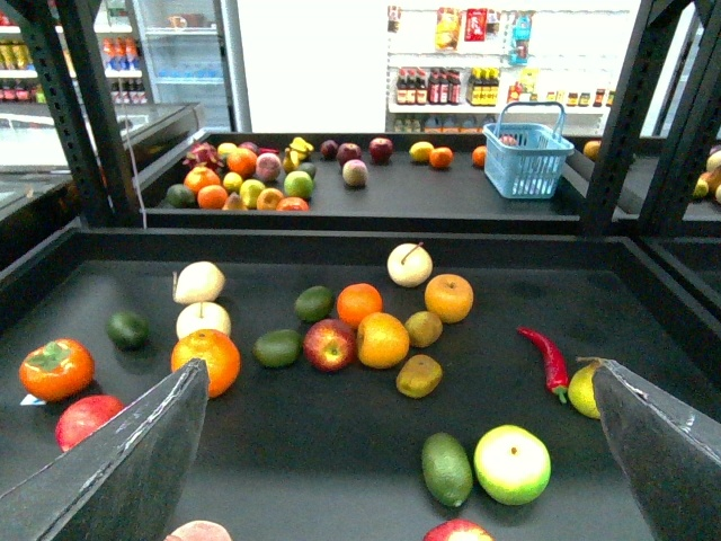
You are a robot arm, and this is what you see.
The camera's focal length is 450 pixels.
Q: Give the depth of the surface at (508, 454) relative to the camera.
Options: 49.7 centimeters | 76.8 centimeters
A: 49.7 centimeters
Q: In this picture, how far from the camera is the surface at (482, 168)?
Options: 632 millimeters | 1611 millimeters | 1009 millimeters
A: 1611 millimeters
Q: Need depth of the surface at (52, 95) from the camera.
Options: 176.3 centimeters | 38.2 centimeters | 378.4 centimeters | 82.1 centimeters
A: 82.1 centimeters
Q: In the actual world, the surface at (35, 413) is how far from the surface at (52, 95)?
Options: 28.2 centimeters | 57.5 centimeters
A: 57.5 centimeters
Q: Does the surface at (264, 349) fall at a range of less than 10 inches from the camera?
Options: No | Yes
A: No
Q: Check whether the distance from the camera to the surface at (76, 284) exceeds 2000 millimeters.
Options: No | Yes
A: No
